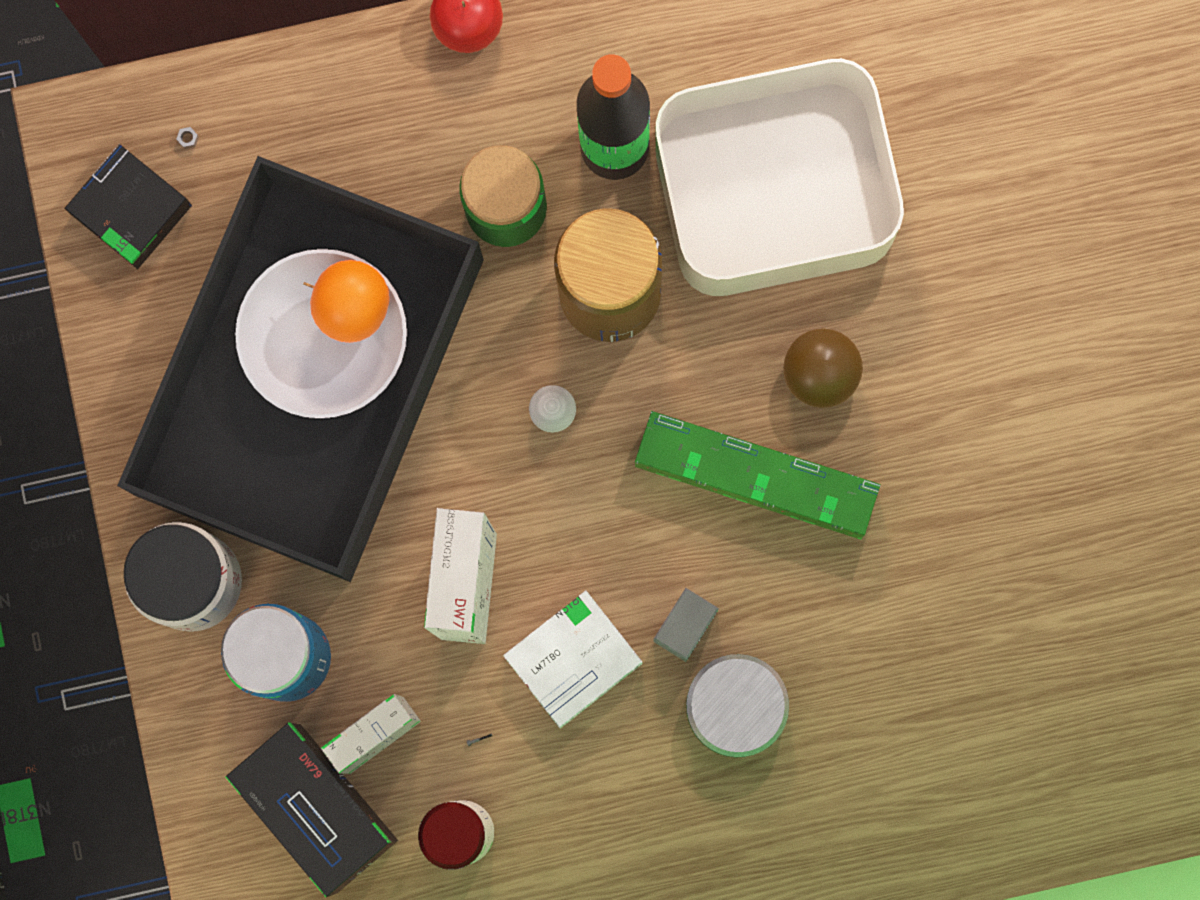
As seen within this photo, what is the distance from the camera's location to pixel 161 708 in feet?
7.106

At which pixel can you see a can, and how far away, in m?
(737, 705), 2.123 m

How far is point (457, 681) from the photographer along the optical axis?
216.5 centimetres

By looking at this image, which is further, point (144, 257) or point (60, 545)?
point (60, 545)

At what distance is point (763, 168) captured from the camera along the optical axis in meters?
2.214

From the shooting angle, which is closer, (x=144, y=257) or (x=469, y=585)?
(x=469, y=585)

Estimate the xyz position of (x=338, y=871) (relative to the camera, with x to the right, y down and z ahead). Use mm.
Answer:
(-211, 340, 2067)

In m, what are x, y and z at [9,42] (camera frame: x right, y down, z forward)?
(-0.697, -0.481, 3.028)

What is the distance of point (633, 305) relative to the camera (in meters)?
2.068

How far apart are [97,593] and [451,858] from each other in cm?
104.9

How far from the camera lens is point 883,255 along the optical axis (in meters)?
2.199

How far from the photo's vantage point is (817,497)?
2.140 meters

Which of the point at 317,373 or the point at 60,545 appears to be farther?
the point at 60,545

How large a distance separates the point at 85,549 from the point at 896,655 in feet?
3.788

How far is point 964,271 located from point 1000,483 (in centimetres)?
18.5

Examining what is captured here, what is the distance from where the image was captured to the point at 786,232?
2.206 metres

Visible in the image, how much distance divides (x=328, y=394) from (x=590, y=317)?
9.81 inches

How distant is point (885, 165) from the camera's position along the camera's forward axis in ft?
7.129
